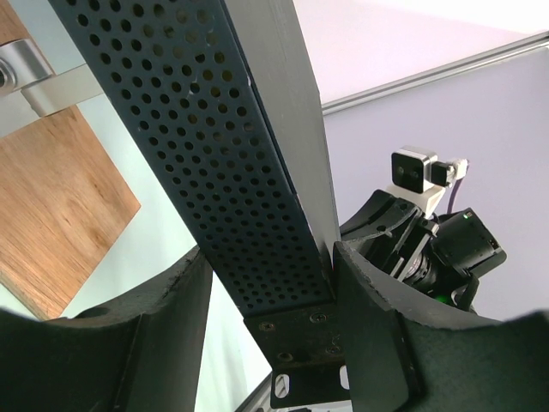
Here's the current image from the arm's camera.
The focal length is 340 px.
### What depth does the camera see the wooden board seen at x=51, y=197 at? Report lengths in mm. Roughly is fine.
The wooden board seen at x=51, y=197 appears at a camera distance of 368 millimeters.

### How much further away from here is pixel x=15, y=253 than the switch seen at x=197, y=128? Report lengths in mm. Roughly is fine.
Pixel x=15, y=253 is more remote from the camera than the switch seen at x=197, y=128 by 217 millimeters.

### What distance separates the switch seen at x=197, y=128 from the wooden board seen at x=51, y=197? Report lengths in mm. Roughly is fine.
In the real scene, the switch seen at x=197, y=128 and the wooden board seen at x=51, y=197 are separated by 351 millimeters, point to point.

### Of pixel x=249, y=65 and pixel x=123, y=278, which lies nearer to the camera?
Looking at pixel x=249, y=65 and pixel x=123, y=278, what sits nearer the lens is pixel x=249, y=65.

